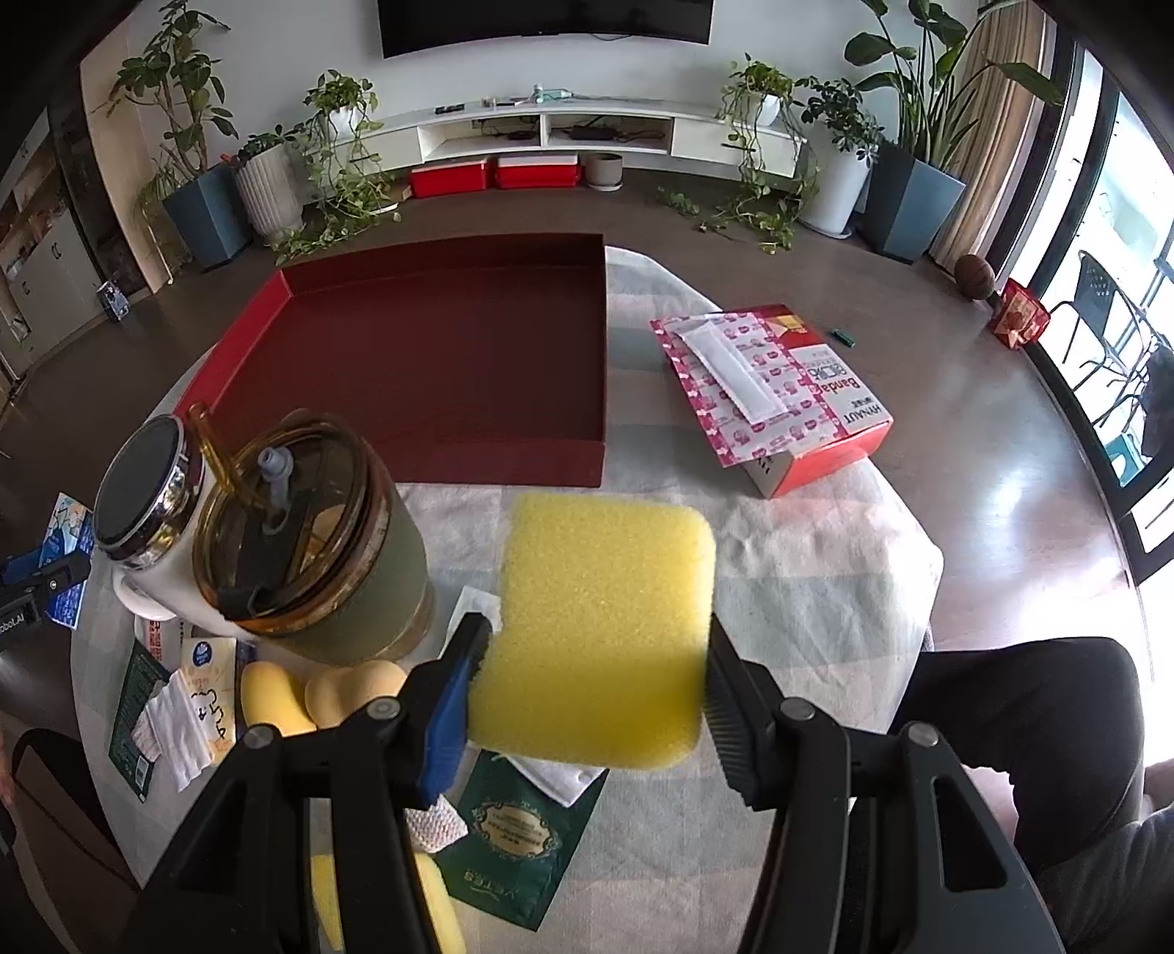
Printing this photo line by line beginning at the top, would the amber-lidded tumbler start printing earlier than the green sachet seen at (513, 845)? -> yes
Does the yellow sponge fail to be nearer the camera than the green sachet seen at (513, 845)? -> no
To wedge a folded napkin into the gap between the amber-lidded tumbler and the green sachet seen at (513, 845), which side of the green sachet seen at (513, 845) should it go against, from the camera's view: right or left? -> left
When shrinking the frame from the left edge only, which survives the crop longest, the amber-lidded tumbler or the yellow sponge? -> the yellow sponge
